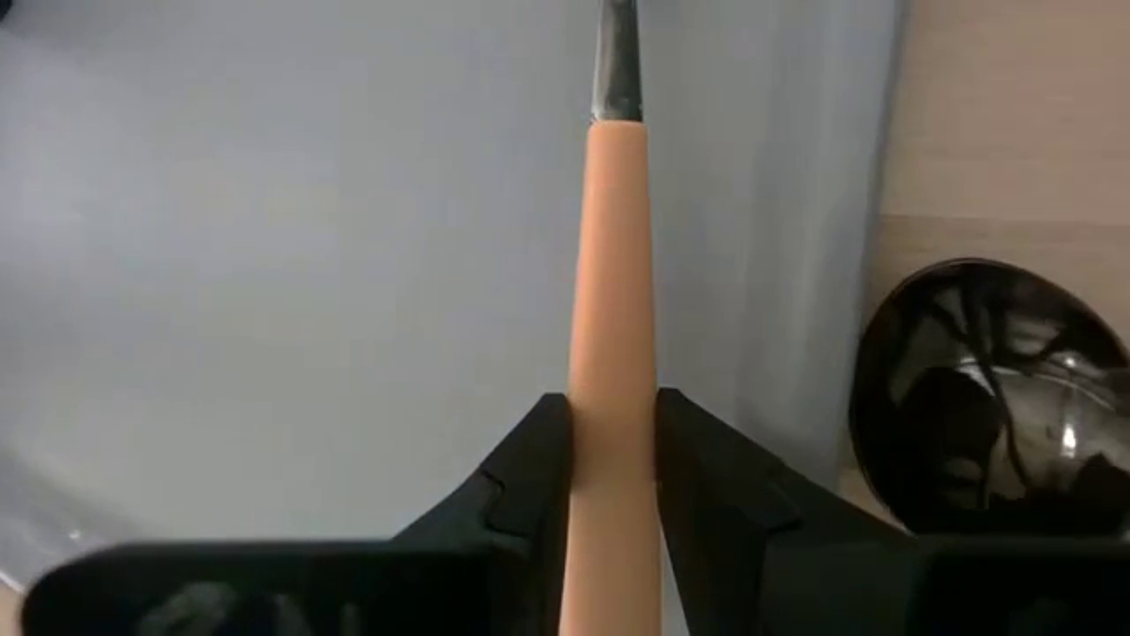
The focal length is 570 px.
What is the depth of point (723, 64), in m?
0.115
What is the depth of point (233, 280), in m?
0.181
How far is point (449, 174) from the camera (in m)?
0.136
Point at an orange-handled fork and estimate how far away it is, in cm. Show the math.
Location: (608, 265)
Opposite edges: (572, 317), (654, 317)
Apparent span = 654 - 572 = 82 px
Physical span ~ 1.4 cm
Depth = focal length * physical span / apparent span = 570 * 1.4 / 82 = 9.7 cm
